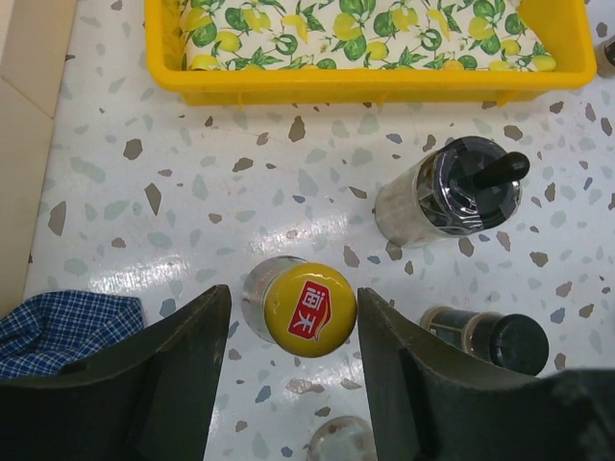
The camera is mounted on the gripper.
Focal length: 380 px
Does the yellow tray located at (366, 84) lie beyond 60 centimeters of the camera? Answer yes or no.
No

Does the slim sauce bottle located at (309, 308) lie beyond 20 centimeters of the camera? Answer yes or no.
No

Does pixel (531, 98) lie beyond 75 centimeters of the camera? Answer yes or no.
No

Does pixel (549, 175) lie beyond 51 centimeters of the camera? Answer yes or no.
No

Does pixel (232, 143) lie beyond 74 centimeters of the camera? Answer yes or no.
No

